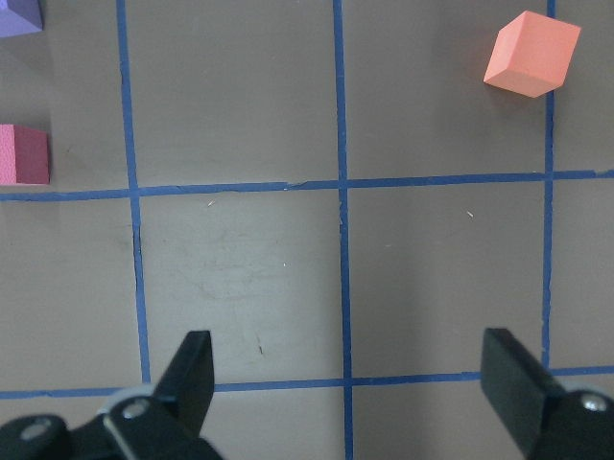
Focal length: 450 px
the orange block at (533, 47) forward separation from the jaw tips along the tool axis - 13 inches
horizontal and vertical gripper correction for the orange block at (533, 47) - right: 8 inches / up: 6 inches
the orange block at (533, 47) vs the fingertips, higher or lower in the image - higher
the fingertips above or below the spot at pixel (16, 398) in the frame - above
